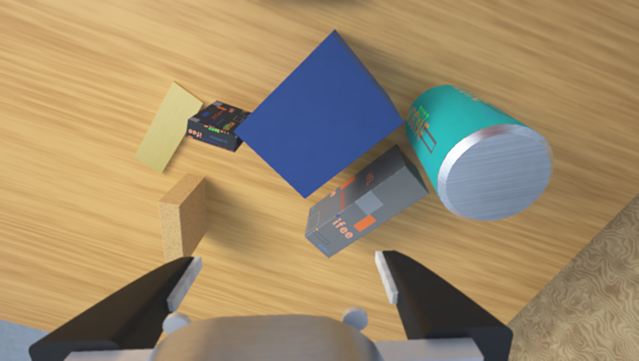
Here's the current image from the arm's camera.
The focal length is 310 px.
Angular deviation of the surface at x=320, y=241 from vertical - 90 degrees
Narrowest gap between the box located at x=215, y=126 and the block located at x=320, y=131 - 0.9 cm
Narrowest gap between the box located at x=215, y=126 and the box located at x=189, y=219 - 7.2 cm
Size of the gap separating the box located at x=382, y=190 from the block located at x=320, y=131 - 4.2 cm
